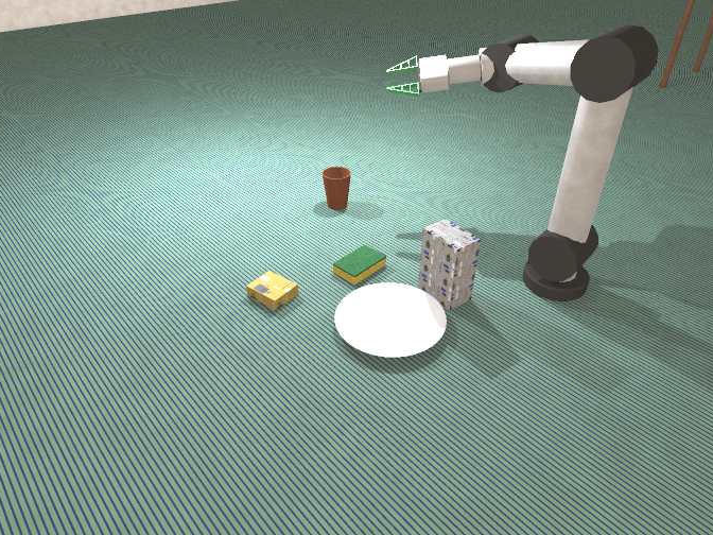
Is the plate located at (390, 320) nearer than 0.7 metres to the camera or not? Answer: No
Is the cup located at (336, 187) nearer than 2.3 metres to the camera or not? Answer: Yes
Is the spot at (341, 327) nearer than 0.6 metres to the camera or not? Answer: No
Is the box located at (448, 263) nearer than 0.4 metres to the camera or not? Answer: No
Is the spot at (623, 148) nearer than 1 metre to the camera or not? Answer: No
